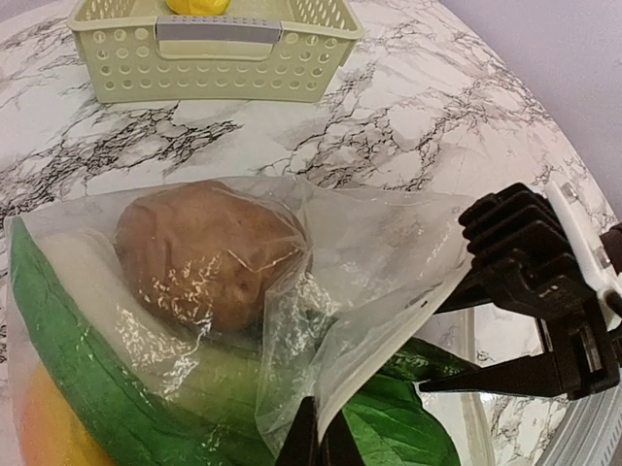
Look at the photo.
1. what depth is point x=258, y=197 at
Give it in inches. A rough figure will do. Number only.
9
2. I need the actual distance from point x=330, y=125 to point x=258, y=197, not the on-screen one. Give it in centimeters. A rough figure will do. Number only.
10
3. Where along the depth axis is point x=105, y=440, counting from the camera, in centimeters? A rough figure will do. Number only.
12
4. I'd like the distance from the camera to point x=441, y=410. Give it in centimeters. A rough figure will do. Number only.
20
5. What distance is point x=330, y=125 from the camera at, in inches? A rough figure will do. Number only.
11
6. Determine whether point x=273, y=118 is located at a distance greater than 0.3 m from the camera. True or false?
false
